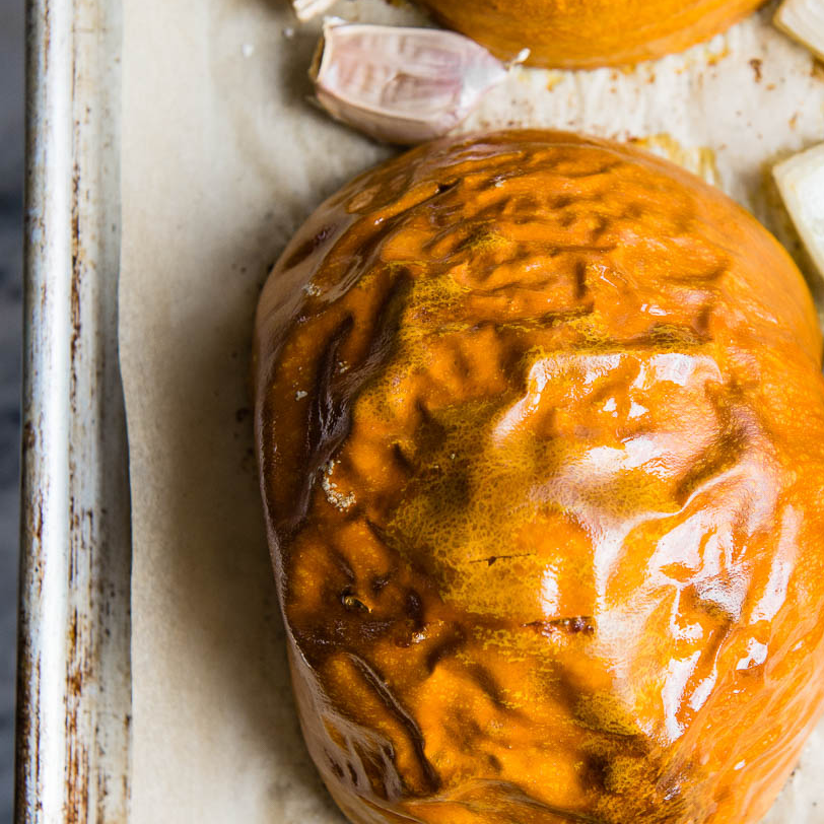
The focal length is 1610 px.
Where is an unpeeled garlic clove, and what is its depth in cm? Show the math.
Position in the image: (400, 79)
Endpoints: (311, 74), (500, 80)
Apparent span = sqrt((500 - 311)^2 + (80 - 74)^2) = 189 px
Actual span: about 3.9 cm
Depth = focal length * actual span / apparent span = 1610 * 3.9 / 189 = 33.2 cm
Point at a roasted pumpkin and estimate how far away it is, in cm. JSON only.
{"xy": [550, 513], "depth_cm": 25.9}
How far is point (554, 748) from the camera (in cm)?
26.7
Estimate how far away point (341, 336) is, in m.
0.277
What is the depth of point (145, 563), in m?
0.329
